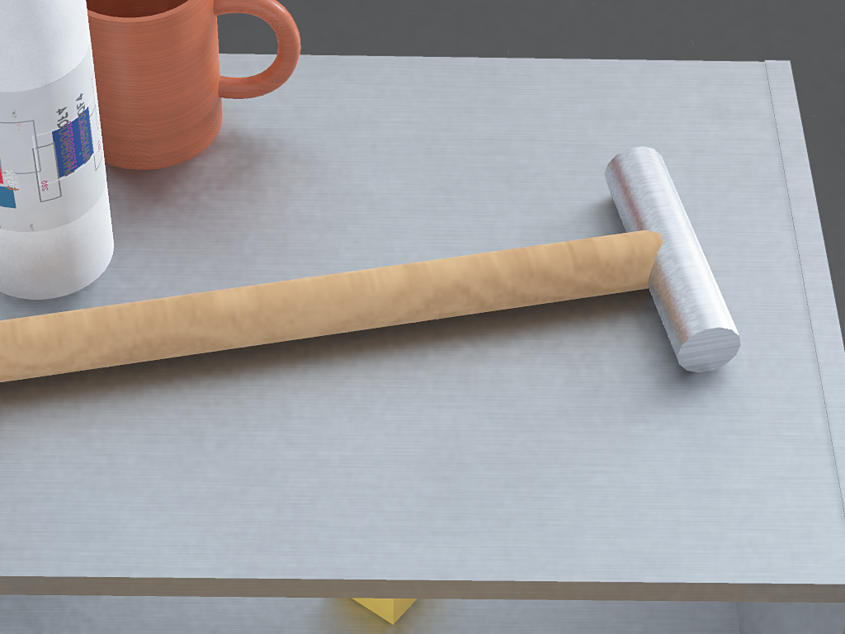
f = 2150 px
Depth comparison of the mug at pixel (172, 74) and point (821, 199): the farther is point (821, 199).
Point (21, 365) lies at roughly 85.9 centimeters from the camera.
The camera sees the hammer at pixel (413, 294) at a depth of 88.3 centimeters.
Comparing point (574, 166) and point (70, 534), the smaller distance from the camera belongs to point (70, 534).
